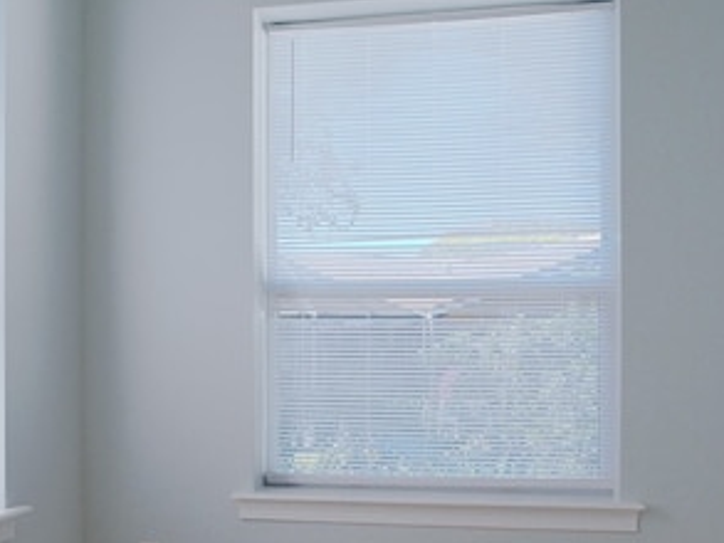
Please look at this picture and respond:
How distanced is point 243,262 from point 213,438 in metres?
0.63

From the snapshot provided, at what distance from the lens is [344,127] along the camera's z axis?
11.5ft

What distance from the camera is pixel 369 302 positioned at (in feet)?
11.3

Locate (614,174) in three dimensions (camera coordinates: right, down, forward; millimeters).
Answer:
(836, -321, 3338)

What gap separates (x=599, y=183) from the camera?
3361 mm

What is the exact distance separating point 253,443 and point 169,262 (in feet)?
2.35

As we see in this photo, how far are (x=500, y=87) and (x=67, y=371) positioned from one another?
5.95ft

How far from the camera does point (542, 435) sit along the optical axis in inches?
131

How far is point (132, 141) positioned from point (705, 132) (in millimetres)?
1943

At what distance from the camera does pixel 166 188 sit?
3.45m

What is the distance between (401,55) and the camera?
348 cm

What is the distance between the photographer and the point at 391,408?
339cm

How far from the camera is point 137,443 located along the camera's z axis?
3396 millimetres

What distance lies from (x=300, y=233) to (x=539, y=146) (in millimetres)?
881

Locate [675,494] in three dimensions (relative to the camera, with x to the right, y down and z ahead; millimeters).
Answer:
(1005, 724, 3149)

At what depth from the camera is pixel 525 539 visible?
3.19 meters

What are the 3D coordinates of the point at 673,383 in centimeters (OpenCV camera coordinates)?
(100, 37, 318)

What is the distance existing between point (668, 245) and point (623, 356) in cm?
38
